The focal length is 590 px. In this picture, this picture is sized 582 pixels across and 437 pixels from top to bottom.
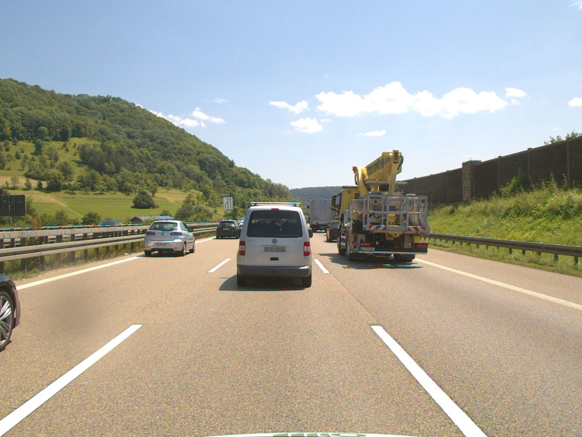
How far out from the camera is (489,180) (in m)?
44.5

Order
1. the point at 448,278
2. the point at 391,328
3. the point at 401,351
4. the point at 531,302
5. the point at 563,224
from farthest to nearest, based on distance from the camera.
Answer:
the point at 563,224
the point at 448,278
the point at 531,302
the point at 391,328
the point at 401,351

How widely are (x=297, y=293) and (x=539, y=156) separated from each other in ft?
94.4

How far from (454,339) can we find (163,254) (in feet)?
64.0

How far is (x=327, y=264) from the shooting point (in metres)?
20.1

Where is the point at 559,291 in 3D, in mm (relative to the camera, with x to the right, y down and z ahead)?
(5805, 1509, 12718)

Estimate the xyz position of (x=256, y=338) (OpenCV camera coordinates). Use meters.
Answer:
(-0.45, 1.50, 7.70)

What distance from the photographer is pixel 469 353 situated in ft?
22.6

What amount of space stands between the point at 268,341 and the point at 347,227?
16.1 metres

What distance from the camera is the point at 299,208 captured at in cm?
1300

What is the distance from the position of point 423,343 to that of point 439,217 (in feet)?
144

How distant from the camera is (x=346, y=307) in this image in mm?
10216

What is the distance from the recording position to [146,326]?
27.1 ft

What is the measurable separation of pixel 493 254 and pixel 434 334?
1729 centimetres

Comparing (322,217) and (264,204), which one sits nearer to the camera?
(264,204)

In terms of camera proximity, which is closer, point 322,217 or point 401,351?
point 401,351

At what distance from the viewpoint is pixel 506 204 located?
35586mm

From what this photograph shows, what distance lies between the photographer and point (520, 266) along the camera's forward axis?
19425 mm

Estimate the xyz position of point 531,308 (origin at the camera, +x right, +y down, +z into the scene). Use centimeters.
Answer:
(415, 148, 1015)

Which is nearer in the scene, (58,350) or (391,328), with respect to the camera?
(58,350)

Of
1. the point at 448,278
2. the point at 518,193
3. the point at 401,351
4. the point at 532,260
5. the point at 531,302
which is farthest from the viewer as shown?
the point at 518,193

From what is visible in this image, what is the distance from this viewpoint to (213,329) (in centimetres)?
818

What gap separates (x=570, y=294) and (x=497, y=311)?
130 inches
